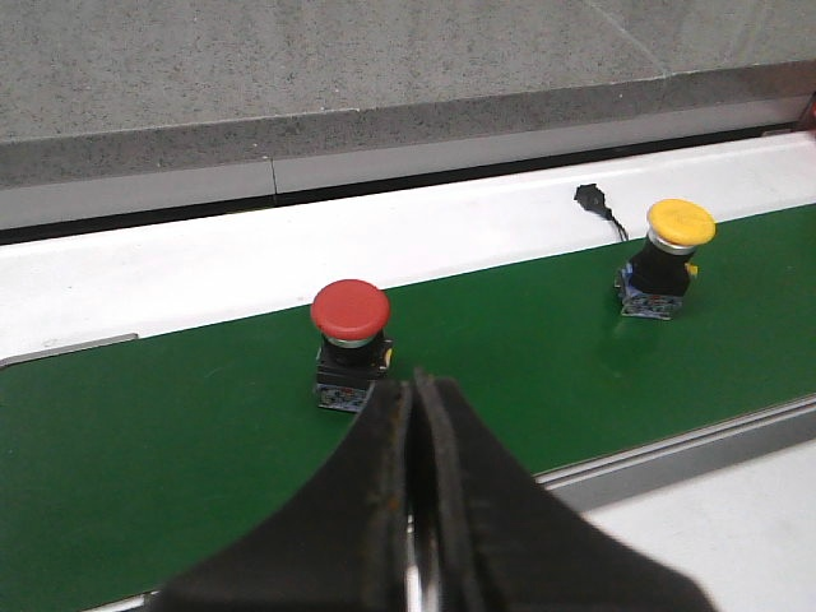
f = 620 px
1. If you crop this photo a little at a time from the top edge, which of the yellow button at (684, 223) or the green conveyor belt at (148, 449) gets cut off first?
The yellow button
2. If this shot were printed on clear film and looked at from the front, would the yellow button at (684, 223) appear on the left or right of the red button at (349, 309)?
Right
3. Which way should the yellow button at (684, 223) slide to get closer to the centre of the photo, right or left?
Left
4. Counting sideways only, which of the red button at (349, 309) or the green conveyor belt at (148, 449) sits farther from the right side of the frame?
The green conveyor belt
